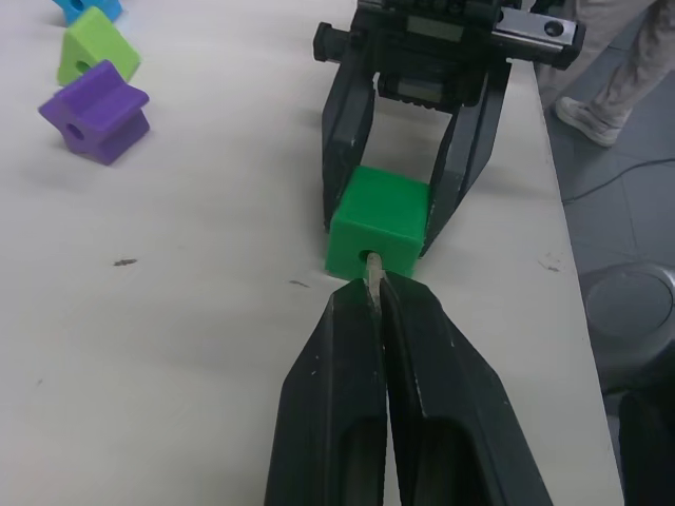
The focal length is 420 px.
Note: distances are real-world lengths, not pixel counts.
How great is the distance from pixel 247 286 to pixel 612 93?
67.24 inches

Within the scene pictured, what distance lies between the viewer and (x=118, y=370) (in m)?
0.122

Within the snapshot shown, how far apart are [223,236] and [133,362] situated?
0.175 feet

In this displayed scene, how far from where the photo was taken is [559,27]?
0.137 meters

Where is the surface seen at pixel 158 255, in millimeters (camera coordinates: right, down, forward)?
(-64, 2, 148)

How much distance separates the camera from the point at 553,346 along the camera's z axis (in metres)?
0.137

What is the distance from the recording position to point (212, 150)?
0.186 m

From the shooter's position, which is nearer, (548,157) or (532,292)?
(532,292)

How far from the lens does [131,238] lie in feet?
0.500

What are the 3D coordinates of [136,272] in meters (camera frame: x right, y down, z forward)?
(-0.070, 0.008, 0.143)

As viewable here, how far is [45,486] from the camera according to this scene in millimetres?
103

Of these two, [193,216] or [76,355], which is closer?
[76,355]

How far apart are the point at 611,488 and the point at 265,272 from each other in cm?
12.1

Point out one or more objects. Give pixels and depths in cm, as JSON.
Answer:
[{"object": "purple block", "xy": [96, 111], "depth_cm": 16.4}]

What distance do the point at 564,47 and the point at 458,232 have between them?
72 millimetres

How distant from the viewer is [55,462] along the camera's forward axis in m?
0.106

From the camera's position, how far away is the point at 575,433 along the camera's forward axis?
0.393ft
